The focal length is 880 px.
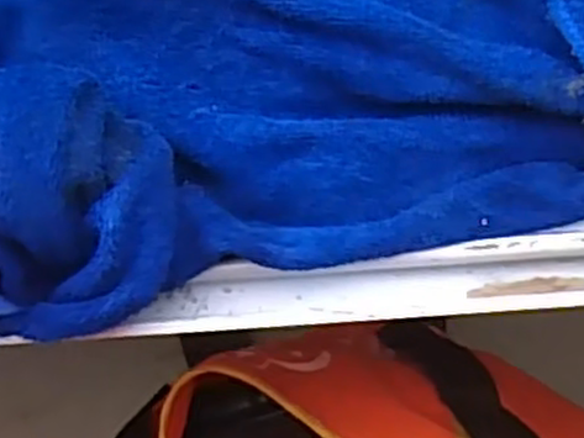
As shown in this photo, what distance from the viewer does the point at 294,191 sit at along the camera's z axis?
27.3cm

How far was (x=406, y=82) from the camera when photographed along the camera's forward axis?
271 millimetres

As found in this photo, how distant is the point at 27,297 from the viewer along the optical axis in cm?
25.5

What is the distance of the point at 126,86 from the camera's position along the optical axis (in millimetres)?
270

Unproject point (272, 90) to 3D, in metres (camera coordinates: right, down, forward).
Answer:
(-0.006, -0.042, 0.279)

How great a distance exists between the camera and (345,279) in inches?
11.33

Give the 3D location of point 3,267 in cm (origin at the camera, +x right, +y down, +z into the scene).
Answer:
(-8.0, 1.3, 24.7)

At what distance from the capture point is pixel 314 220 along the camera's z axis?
0.275 metres

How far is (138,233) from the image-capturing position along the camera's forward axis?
0.237 m

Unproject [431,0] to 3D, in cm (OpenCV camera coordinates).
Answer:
(4.5, -7.0, 27.5)

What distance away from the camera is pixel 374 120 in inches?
10.86

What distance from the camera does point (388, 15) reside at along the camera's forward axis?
0.874ft
